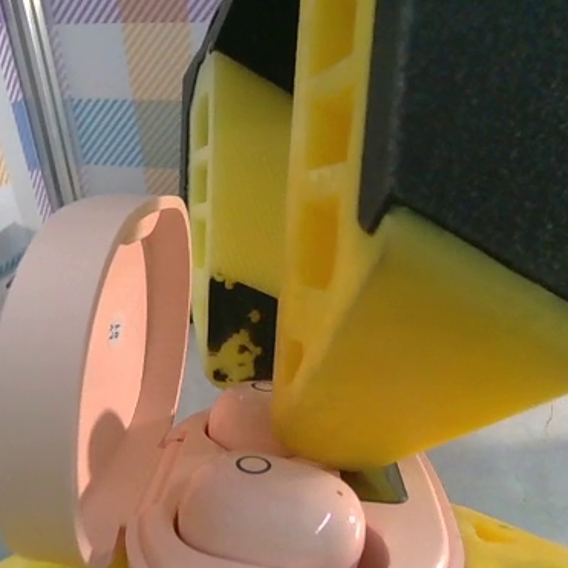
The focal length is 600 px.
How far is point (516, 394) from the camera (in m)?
0.063
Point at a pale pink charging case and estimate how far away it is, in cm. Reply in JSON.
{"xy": [91, 461], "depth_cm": 7.8}
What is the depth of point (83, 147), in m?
0.812
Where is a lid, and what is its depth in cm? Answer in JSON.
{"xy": [118, 339], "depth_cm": 8.6}
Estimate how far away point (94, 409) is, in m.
0.080
